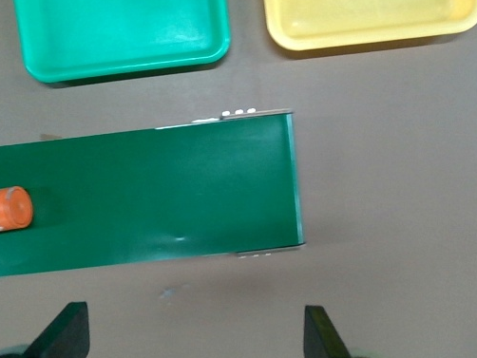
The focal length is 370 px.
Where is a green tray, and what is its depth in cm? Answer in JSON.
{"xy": [203, 188], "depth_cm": 41.3}
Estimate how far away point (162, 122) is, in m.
0.476
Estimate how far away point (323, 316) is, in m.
0.135
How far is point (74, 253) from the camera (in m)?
0.416
